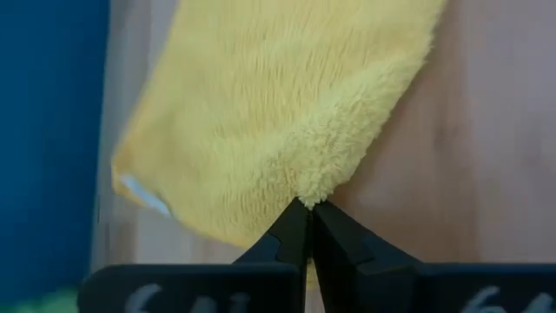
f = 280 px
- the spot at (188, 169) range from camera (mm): 152
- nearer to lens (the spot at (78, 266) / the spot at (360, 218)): spot at (360, 218)
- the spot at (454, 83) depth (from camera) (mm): 109
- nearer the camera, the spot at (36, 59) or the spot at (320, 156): spot at (320, 156)
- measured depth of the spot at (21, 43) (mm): 156
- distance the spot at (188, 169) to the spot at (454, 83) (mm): 130
